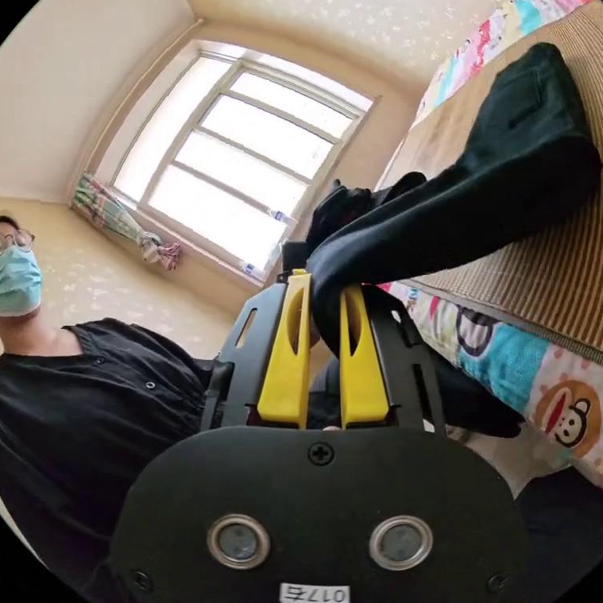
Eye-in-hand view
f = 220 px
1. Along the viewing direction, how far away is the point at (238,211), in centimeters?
150 cm.
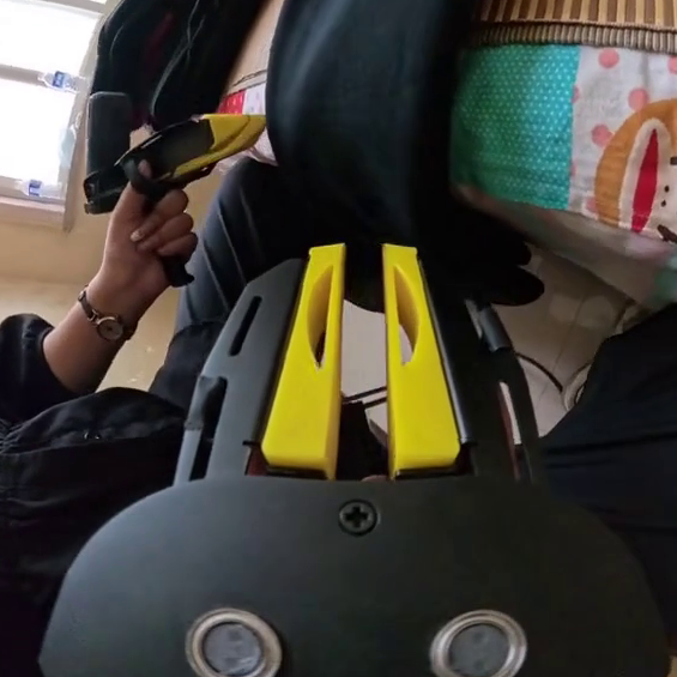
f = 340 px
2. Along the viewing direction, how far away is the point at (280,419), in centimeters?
7 cm.
